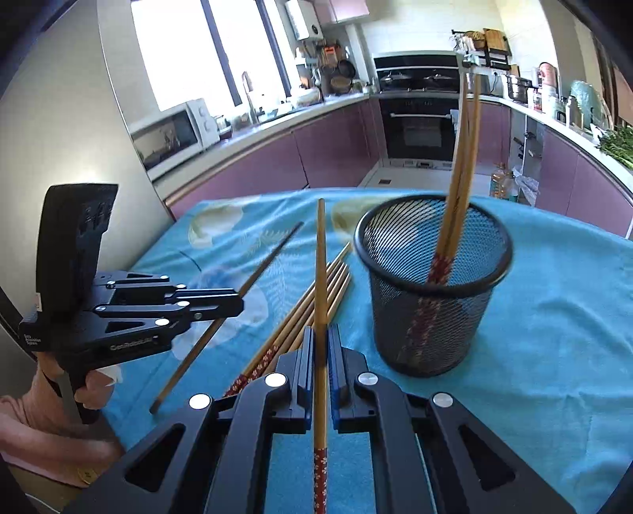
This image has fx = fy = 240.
Q1. Is the light bamboo chopstick at x=321, y=269 less than 6.5 centimeters from the camera?
A1. No

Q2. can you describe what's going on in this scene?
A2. a gripper is holding a wooden chopstick upright over a table with a blue cloth, with more chopsticks lying on the cloth and a couple standing in a black mesh cup. on the left a hand is holding another black gripper device. behind the table there's a kitchen with purple cabinets, an oven and a bright window.

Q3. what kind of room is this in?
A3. a kitchen

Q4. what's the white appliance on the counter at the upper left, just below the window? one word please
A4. microwave

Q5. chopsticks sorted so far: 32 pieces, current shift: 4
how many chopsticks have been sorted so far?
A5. 32 pieces

